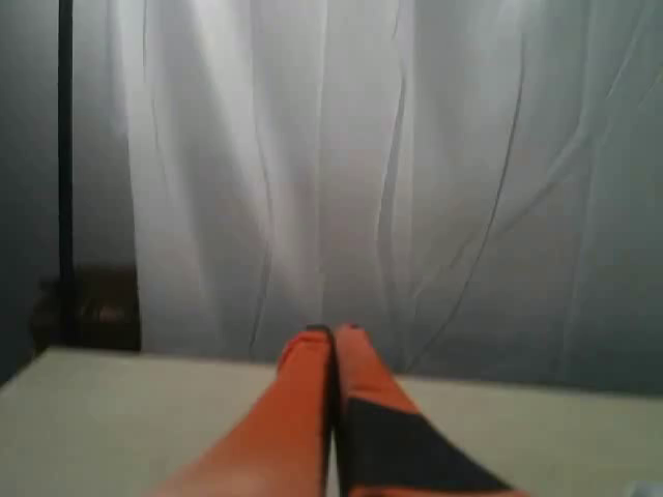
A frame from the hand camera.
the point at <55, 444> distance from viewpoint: 56.8 cm
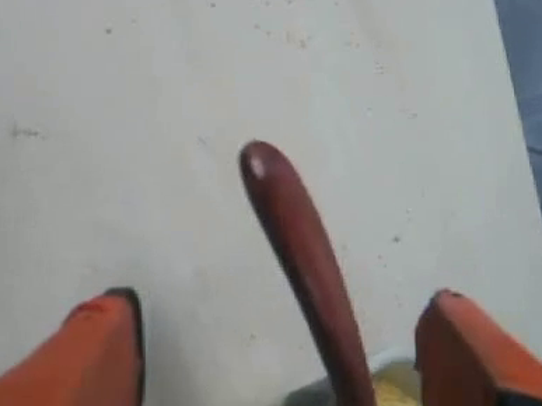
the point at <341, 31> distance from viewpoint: 29.9 cm
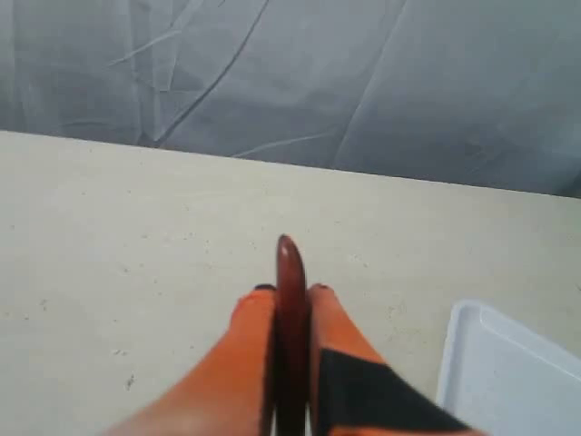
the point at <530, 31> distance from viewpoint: 58.4 cm
